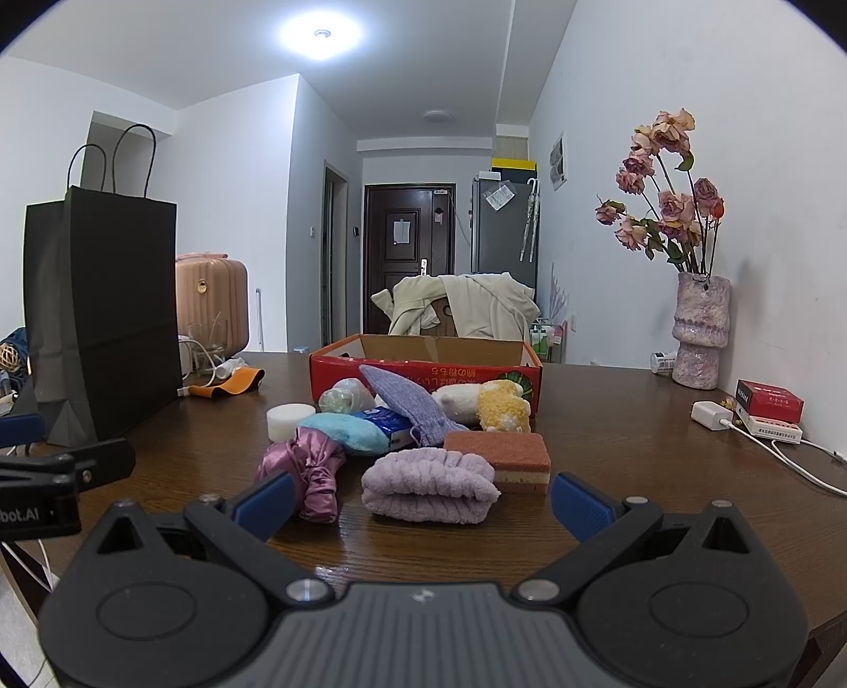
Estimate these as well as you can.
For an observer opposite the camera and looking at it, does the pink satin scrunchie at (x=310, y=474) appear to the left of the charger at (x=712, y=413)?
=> No.
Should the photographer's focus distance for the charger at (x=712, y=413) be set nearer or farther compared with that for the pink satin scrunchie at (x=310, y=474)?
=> Farther.
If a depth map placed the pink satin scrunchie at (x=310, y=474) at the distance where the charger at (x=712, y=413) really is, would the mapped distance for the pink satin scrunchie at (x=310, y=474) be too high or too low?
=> Too high.
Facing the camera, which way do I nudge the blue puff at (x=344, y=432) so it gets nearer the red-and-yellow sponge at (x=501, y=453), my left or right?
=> Left.
